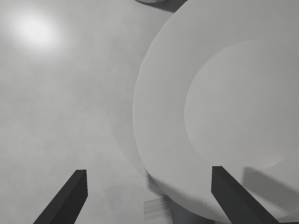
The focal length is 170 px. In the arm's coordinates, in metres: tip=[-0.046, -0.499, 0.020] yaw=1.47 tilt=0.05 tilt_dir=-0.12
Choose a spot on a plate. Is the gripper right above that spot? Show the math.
Plate: pixel (223, 103)
Where the gripper would land: (148, 153)
Gap right in the picture ≈ 0.078 m
Gap up in the picture ≈ 0.046 m
Picture right, in the arm's axes = (cos(yaw), sin(yaw)) = (cos(1.47), sin(1.47)) = (0.101, 0.995)
Picture up, in the arm's axes = (-sin(yaw), cos(yaw)) = (-0.995, 0.101)
Move = gap right * picture right + gap up * picture up = 0.078 * (0.101, 0.995) + 0.046 * (-0.995, 0.101) = (-0.038, 0.082) m
Goal = tip + move = (-0.046, -0.499) + (-0.038, 0.082) = (-0.084, -0.417) m
Length of the move = sqrt((-0.038)^2 + 0.082^2) = 0.090 m
Lined up (within 0.02 m)? 0.090 >= 0.02, so no
